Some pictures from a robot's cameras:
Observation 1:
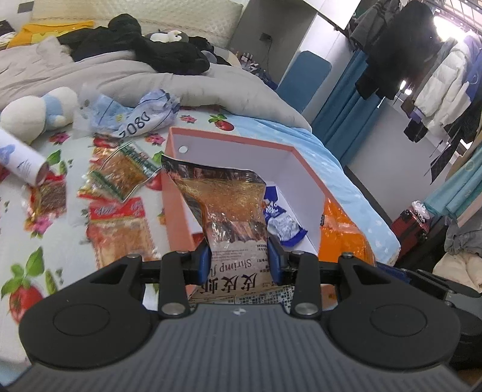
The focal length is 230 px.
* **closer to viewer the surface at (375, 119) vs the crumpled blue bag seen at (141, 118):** the crumpled blue bag seen at (141, 118)
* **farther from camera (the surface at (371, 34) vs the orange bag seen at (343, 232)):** the surface at (371, 34)
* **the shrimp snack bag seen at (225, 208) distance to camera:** 0.155m
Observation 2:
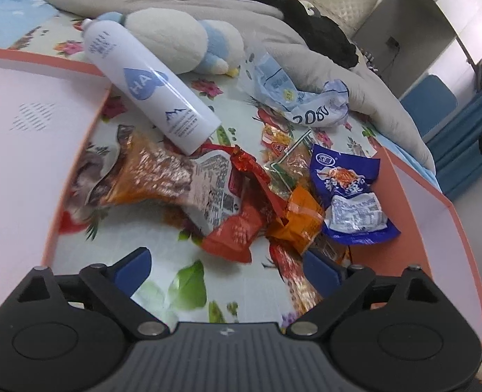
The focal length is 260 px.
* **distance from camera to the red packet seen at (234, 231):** 0.244m
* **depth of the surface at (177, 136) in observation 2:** 0.280m
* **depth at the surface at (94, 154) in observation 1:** 0.421m
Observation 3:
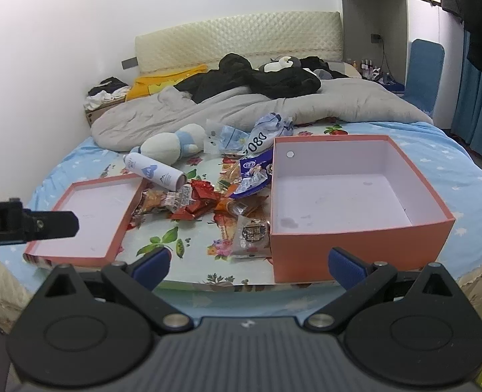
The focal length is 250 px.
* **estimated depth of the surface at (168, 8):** 1.660m
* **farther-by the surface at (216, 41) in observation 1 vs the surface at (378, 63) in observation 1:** 0.692m
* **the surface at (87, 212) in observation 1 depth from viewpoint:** 0.330m
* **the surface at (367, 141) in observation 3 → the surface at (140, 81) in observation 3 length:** 1.965m
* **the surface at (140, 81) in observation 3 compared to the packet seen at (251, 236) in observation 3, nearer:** the packet seen at (251, 236) in observation 3
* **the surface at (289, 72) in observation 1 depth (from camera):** 1.765m
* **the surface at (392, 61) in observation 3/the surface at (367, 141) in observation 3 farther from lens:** the surface at (392, 61) in observation 3
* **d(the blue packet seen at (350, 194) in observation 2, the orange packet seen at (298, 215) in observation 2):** 0.083m
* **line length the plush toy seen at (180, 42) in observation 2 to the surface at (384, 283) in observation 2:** 0.349m
